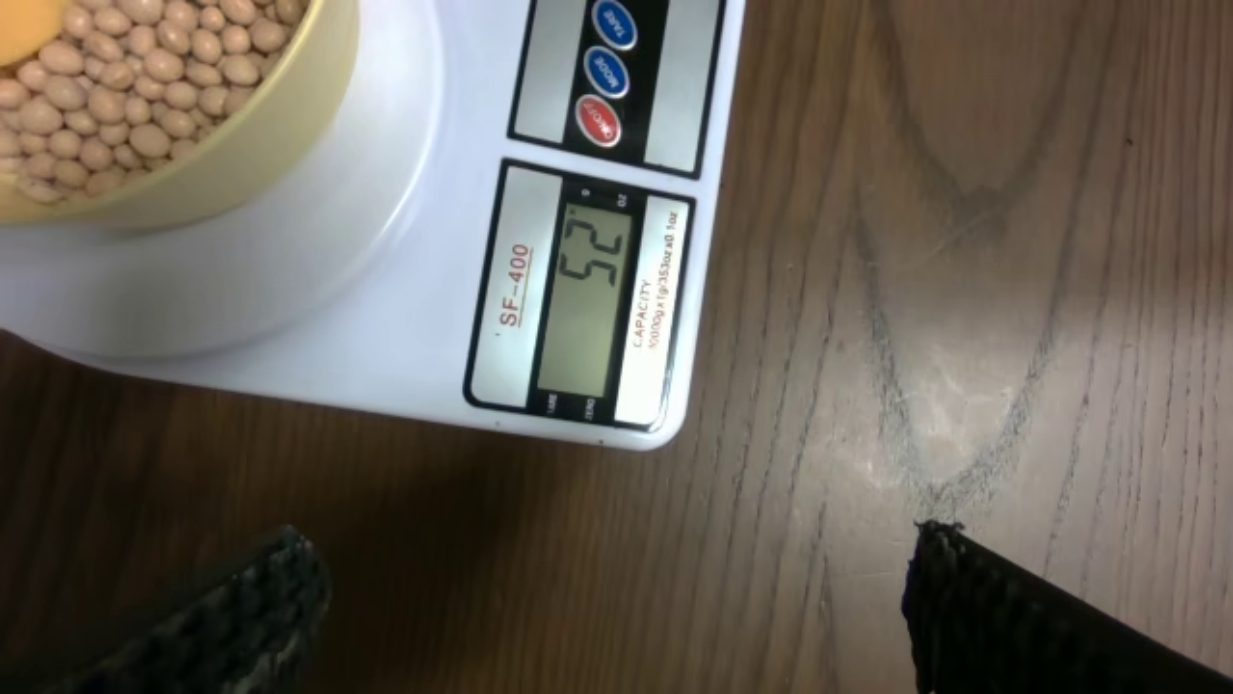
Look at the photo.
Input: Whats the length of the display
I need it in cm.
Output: 5.2 cm.
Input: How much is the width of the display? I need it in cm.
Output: 1.9 cm.
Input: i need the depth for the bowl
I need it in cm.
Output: 12.0 cm.
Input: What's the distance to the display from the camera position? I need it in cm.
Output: 17.5 cm.
